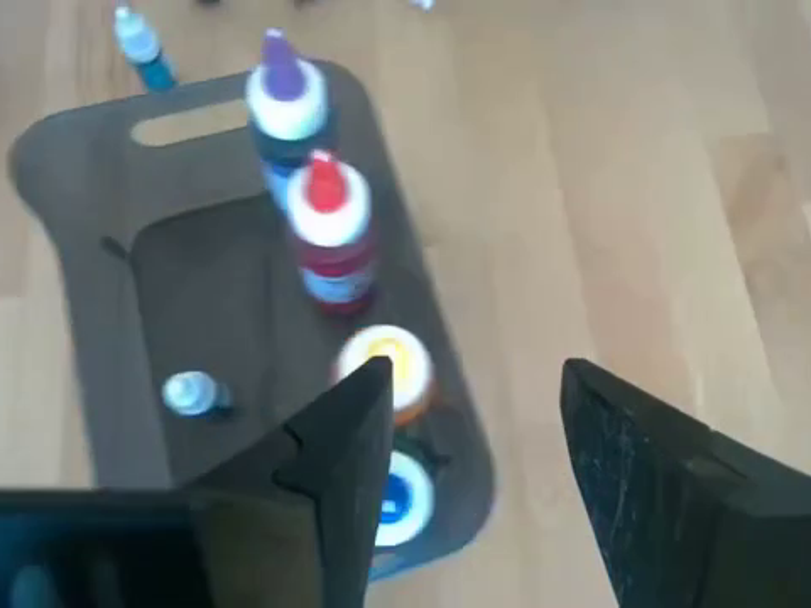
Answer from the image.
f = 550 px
- What is the camera-relative position of the small red-tipped bottle, in cm, with the axes x forward, y right, z up?
= 19.4, -3.2, 3.2
